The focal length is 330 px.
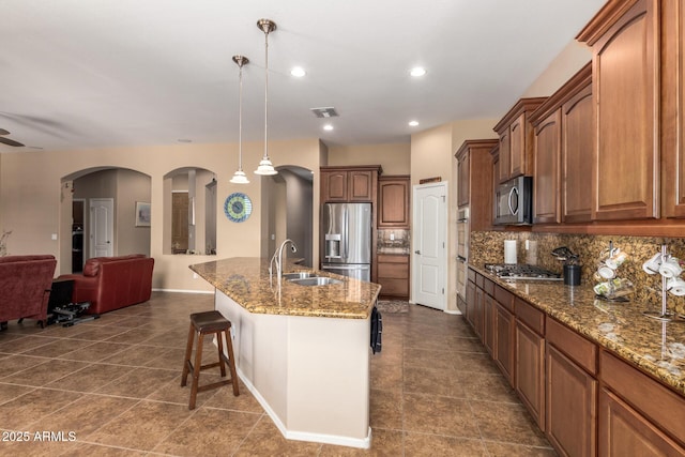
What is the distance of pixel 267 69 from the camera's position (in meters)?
3.30

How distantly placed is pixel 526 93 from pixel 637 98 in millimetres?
2849

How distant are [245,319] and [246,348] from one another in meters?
0.24

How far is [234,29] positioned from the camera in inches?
109

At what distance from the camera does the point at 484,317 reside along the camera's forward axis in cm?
334

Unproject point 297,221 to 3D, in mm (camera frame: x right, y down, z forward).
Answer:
(-1227, -202, 9031)

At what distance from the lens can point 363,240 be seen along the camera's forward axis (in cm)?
586

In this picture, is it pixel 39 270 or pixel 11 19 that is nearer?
pixel 11 19

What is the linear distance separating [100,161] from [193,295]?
350 cm

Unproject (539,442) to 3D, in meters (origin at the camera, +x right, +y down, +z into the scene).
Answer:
(1.22, 1.32, 2.07)

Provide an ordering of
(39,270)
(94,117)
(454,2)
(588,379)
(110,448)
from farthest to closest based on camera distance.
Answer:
(94,117) > (39,270) > (454,2) > (110,448) > (588,379)

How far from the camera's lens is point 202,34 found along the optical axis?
2838 mm

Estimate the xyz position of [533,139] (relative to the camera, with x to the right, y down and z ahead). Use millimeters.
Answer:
(1691, -786, 2963)

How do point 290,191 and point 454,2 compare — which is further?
point 290,191

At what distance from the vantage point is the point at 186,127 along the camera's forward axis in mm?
5496

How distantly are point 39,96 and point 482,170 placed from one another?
568cm

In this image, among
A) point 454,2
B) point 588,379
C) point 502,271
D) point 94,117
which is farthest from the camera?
point 94,117

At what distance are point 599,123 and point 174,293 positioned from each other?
22.4 feet

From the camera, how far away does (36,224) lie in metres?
7.22

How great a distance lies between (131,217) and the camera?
29.1 feet

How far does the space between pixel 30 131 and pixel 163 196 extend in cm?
222

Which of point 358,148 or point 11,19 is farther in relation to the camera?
point 358,148

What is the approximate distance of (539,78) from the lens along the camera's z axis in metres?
3.62
